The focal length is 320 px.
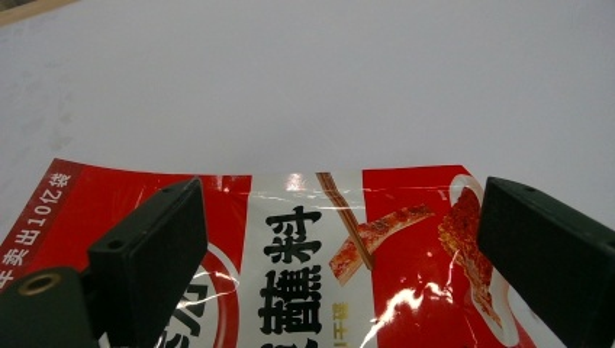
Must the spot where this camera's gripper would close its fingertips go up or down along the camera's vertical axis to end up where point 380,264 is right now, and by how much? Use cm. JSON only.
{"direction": "down", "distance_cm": 2.9}

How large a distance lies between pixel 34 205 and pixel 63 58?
164 mm

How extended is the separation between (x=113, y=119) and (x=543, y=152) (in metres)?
0.268

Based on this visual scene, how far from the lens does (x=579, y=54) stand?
23.0cm

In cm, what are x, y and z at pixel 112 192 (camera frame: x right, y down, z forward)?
(-9.9, 0.9, 15.8)

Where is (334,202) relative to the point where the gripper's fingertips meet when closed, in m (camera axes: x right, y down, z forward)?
(0.003, 0.006, 0.037)

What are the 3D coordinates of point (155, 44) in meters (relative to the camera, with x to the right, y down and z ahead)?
(-0.125, -0.107, 0.257)

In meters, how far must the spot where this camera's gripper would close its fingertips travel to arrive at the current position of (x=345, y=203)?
0.038

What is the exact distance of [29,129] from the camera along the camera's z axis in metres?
0.206

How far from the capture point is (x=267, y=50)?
0.246 meters

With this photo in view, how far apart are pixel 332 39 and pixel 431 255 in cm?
19.0

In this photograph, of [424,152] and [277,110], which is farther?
[277,110]

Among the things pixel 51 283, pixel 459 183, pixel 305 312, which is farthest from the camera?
pixel 459 183

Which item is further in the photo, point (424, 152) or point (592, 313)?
point (424, 152)

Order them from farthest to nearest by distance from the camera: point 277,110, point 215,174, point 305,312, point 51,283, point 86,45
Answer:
point 86,45 → point 277,110 → point 215,174 → point 305,312 → point 51,283

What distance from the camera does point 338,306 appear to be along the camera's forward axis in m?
0.122

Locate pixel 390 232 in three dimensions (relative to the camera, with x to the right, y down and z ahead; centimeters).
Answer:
(3.6, 2.5, 13.6)

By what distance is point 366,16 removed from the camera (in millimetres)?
269

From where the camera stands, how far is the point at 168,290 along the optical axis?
0.244ft

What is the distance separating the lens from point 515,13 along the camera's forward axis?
0.264 m

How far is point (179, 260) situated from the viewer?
7.9cm

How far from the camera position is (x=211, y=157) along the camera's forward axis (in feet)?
0.614

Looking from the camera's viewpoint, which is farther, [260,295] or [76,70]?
[76,70]

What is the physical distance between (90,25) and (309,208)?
0.276 m

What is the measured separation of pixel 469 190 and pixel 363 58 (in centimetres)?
13.3

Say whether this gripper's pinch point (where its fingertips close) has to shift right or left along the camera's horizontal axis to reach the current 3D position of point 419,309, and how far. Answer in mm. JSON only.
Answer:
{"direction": "right", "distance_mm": 32}

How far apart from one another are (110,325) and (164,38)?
10.15 inches
